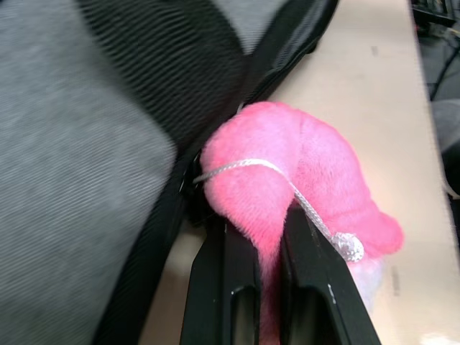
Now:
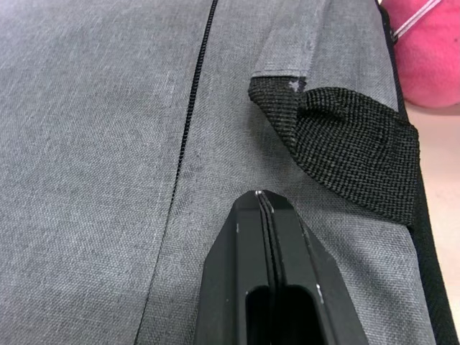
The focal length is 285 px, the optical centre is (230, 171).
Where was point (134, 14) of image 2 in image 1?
out of view
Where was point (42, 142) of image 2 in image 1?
out of view
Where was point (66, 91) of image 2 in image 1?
out of view
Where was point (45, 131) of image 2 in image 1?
out of view
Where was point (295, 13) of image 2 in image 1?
out of view
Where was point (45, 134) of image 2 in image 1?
out of view
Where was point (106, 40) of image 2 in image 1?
out of view
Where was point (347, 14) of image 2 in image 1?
out of view
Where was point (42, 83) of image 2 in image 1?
out of view
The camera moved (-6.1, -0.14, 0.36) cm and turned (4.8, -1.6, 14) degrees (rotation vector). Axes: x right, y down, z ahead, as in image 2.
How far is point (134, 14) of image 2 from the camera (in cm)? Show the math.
Match in image 1: out of view, so can't triangulate
Depth ~ 13.6 cm
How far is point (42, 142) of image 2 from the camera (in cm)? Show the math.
Match in image 1: out of view, so can't triangulate
Depth ~ 10.8 cm
